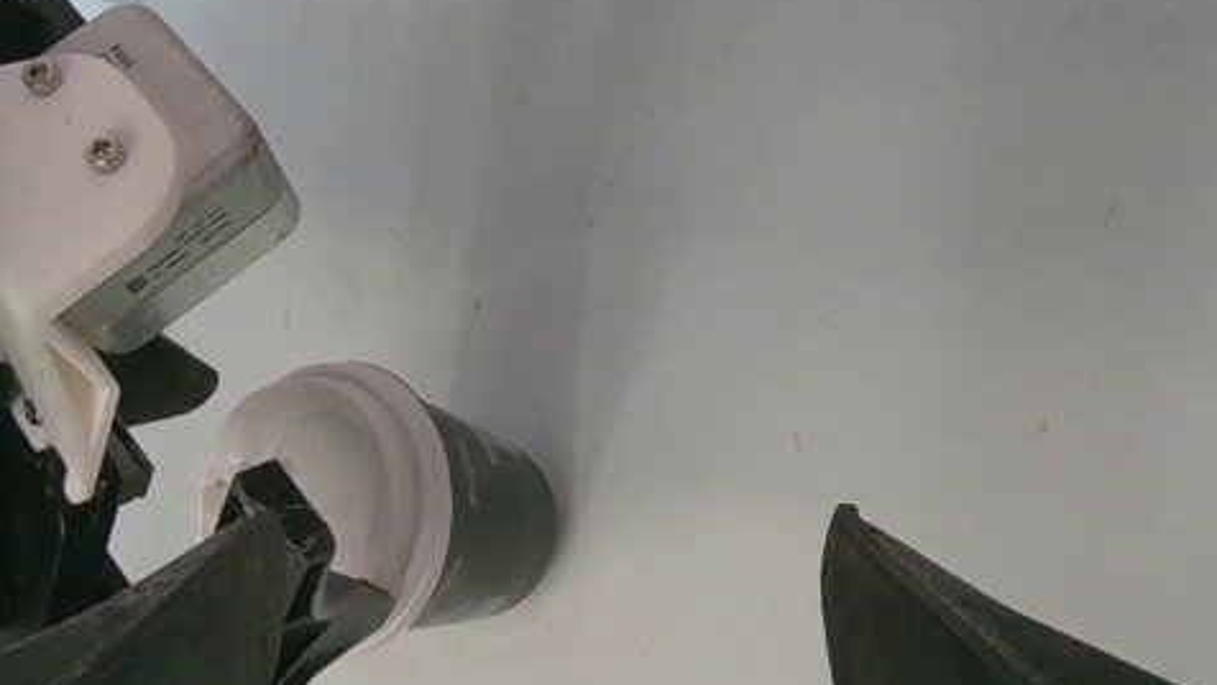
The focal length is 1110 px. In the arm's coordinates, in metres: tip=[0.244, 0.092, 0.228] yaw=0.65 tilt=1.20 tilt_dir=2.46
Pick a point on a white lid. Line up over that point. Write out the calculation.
White lid: at (338, 423)
Going straight down, the gripper lands at: (927, 616)
Gap right in the image: about -0.141 m
Gap up in the image: about 0.056 m
Image right, in the arm's axes = (cos(yaw), sin(yaw)) = (cos(0.65), sin(0.65)) = (0.796, 0.605)
Image up, in the arm's axes = (-sin(yaw), cos(yaw)) = (-0.605, 0.796)
Move = gap right * image right + gap up * image up = -0.141 * (0.796, 0.605) + 0.056 * (-0.605, 0.796) = (-0.146, -0.041) m
New position = tip + move = (0.244, 0.092) + (-0.146, -0.041) = (0.098, 0.051) m
Length of the move = sqrt((-0.146)^2 + (-0.041)^2) = 0.152 m
Already lined up (within 0.02 m)? 0.152 >= 0.02, so no
